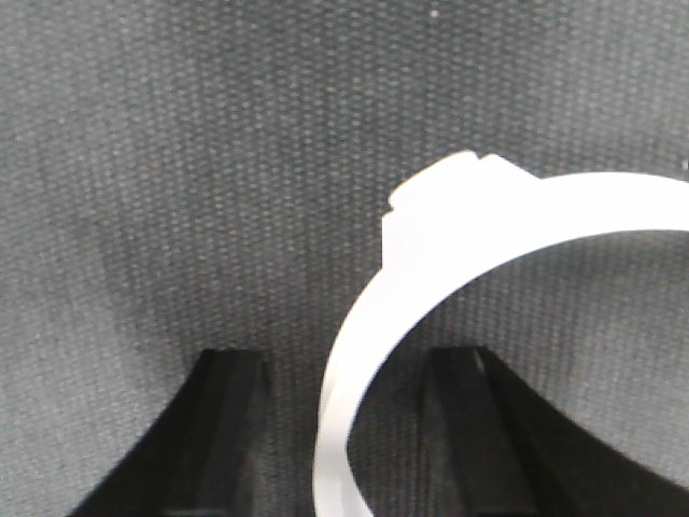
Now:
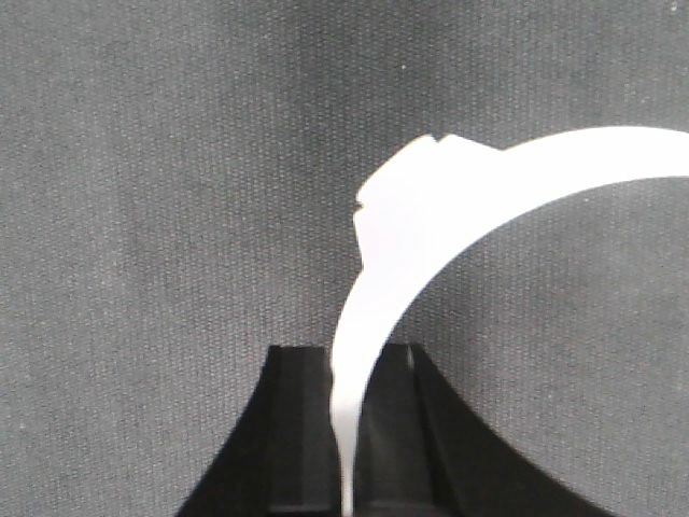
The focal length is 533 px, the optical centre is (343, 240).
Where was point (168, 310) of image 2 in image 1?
[50, 411]
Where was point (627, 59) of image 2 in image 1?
out of view
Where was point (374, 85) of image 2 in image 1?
[379, 49]
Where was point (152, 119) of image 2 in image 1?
out of view
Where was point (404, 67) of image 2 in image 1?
[435, 14]
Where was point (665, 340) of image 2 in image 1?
out of view
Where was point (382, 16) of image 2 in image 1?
out of view
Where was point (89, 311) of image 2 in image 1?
out of view
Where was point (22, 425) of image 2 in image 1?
out of view
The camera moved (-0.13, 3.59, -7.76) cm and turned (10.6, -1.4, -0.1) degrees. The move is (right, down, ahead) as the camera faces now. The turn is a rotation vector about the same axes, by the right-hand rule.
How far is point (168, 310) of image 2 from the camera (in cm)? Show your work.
Match in image 1: (50, 411)
Lens distortion: small
With the camera's turn undone = (50, 411) rotated by (-10.6, 1.4, 0.1) degrees = (43, 524)
Parallax in y = 524 - 310 = 214 px
Pixels from centre = 524 - 240 = 284 px
Depth = (focal length · move down - pixels from centre · move ahead) / parallax = (533 · 3.59 - 284 · (-7.76)) / 214 = (1913.47 - (-2203.84)) / 214 = 4117.31 / 214 = 19.2 cm
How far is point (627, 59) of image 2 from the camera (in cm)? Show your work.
Match in image 1: out of view, so can't triangulate
Depth by eye ≈ 17.8 cm
